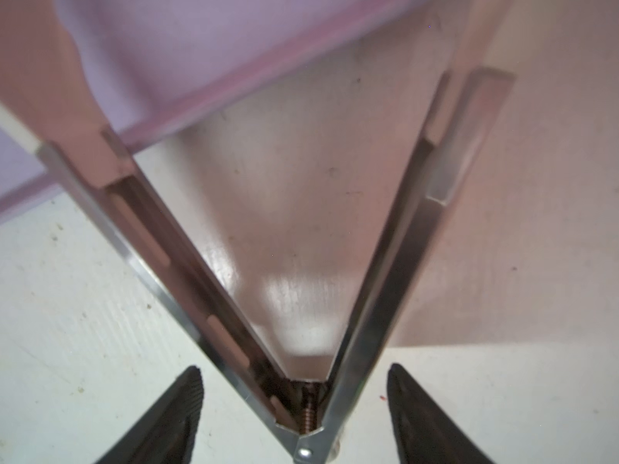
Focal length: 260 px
As shown by the wrist cam, the gripper reaches the lilac tray at (173, 58) in aim by moving up.
Moving straight along its axis, the tool tip reaches the level of the lilac tray at (173, 58) after 2.7 centimetres.
